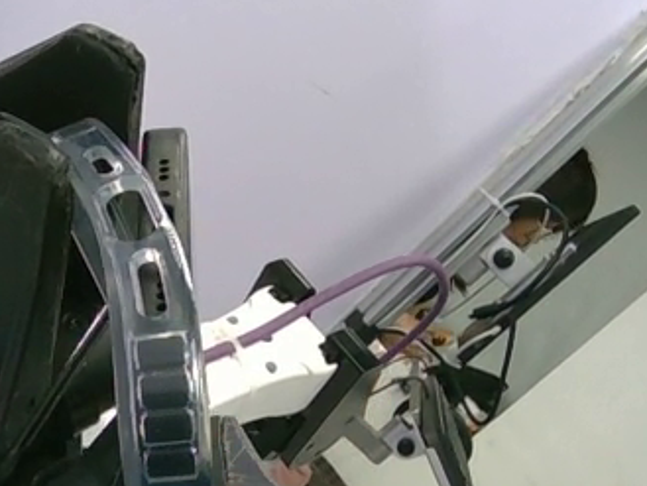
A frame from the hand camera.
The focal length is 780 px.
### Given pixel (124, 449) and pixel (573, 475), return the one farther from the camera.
Pixel (573, 475).

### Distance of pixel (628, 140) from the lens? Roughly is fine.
3145 mm or so.

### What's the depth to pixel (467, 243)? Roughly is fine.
It's 888 mm away.

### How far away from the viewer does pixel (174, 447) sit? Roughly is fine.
That's 97 mm.

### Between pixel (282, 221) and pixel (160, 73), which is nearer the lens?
The closer one is pixel (160, 73).

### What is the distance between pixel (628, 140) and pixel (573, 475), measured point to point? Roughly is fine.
Close to 1323 mm.

